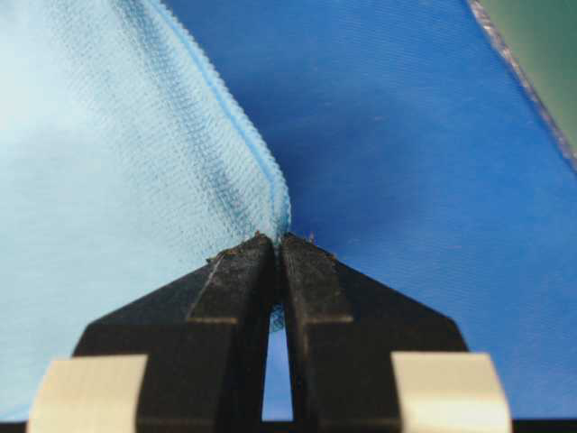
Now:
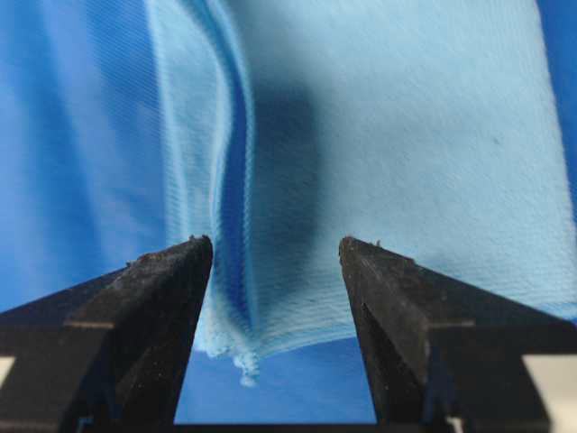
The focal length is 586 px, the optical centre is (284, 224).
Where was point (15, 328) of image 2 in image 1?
on the gripper
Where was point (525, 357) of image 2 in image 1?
on the gripper
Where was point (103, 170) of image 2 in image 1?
out of view
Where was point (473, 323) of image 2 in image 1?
on the gripper
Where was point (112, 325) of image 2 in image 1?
on the gripper
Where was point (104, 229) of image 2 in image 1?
out of view
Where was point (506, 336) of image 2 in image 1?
on the gripper
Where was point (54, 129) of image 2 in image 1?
out of view
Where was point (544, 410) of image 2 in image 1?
on the gripper
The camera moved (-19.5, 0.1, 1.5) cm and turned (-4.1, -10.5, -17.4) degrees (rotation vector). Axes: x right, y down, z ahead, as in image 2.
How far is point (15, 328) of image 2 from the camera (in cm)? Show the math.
In image 1: it moves with the camera, so can't triangulate
Depth by eye ≈ 8.7 cm
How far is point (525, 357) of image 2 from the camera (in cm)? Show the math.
In image 1: it moves with the camera, so can't triangulate
Depth by eye ≈ 7.9 cm
